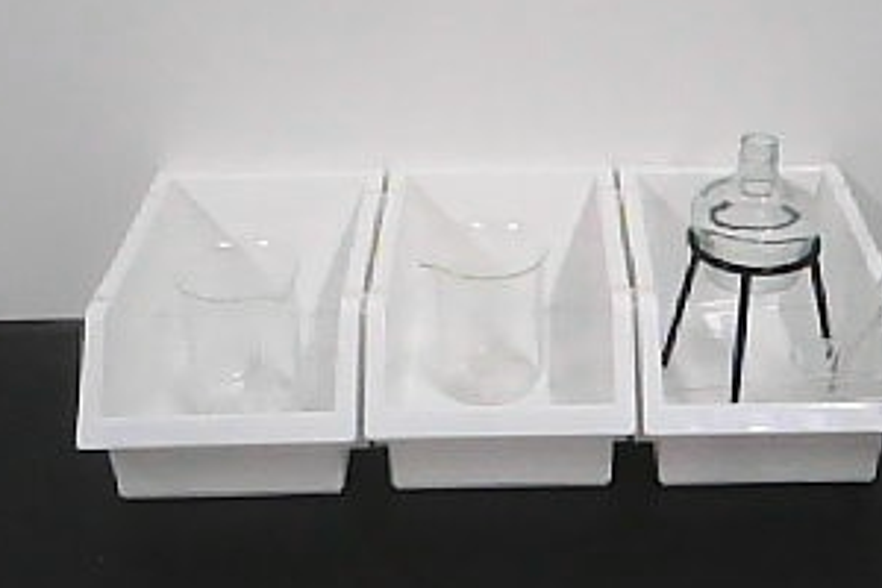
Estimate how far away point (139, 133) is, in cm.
97.9
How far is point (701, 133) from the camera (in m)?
0.999
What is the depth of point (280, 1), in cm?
94.3
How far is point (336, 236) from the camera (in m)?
1.002
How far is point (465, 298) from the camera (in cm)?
101.2
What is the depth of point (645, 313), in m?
0.836
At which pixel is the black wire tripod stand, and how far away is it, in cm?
(742, 298), 101.9 cm
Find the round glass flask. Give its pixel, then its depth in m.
(759, 216), 0.892 m
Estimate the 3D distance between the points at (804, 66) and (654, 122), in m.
0.108
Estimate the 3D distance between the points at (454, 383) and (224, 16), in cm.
28.3
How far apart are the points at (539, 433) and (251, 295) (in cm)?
27.3
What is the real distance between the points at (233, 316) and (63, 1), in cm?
23.8
